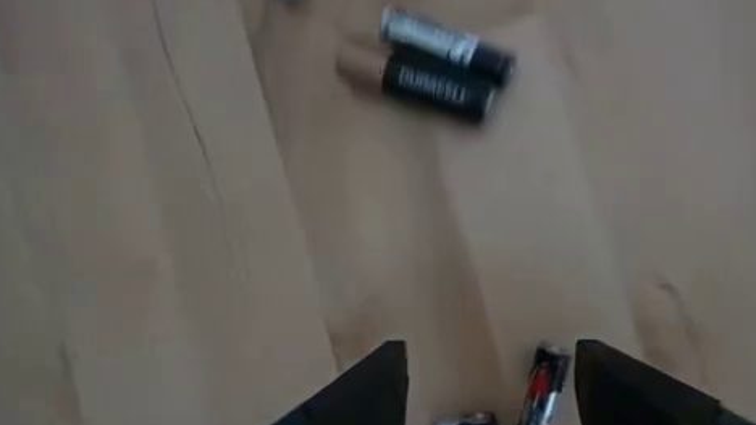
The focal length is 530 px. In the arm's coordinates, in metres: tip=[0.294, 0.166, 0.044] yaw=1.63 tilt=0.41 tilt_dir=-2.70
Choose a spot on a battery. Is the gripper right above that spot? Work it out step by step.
Battery: at (553, 359)
Where the gripper would land: (500, 330)
Error right in the image ≈ 0.016 m
Error up in the image ≈ -0.008 m
Image right, in the arm's axes = (cos(yaw), sin(yaw)) = (cos(1.63), sin(1.63)) = (-0.059, 0.998)
Image up, in the arm's axes = (-sin(yaw), cos(yaw)) = (-0.998, -0.059)
Move = error right × image right + error up × image up = 0.016 × (-0.059, 0.998) + (-0.008) × (-0.998, -0.059) = (0.007, 0.016) m
Target = tip + move = (0.294, 0.166) + (0.007, 0.016) = (0.301, 0.182) m
Distance to move = √(0.007² + 0.016²) = 0.017 m
Lined up (within 0.02 m)? 0.017 < 0.02, so yes
